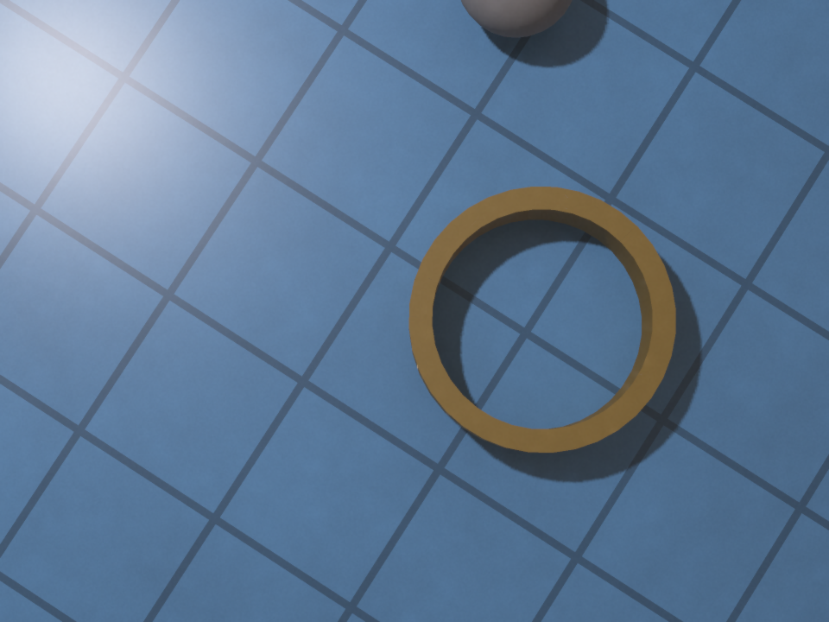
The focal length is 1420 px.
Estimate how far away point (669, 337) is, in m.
0.490
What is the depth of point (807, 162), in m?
0.519
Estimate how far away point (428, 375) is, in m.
0.489
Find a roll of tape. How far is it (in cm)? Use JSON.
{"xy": [624, 250], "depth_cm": 49.6}
